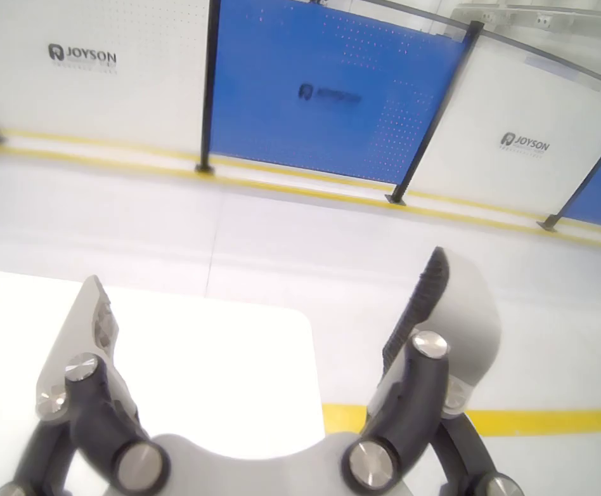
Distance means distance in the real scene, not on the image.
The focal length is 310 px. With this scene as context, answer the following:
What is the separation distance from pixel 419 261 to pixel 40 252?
6.233 ft

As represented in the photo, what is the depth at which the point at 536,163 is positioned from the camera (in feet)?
7.624

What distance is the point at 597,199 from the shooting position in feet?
8.411

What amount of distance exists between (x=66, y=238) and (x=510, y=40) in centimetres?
263.0

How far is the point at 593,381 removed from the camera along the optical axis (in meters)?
1.398

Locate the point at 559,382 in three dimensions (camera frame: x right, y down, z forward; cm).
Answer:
(112.9, 58.2, 134.8)

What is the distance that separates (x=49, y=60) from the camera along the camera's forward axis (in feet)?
5.167

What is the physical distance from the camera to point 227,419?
13.27 inches

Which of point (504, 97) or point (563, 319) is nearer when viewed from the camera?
point (563, 319)

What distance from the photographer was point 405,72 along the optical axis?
187.1 cm

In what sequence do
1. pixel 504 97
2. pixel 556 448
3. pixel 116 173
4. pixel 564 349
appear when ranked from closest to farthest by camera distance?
pixel 556 448, pixel 564 349, pixel 116 173, pixel 504 97

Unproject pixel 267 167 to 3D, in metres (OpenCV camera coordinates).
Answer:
(-0.229, -0.565, 2.136)

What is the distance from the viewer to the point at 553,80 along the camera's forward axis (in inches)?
77.65

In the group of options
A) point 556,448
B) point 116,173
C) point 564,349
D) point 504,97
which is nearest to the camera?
point 556,448

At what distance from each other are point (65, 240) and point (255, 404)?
4.621 feet

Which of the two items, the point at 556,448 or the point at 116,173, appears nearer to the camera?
the point at 556,448

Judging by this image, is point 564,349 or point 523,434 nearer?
point 523,434

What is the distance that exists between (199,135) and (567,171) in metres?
2.698

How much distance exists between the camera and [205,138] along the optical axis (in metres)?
1.959

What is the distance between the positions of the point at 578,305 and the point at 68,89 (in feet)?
10.765

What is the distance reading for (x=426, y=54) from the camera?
182.4 centimetres

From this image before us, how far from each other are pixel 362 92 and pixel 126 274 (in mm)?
1689

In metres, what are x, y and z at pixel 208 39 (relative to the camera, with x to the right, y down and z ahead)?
(-0.504, -1.154, 1.638)
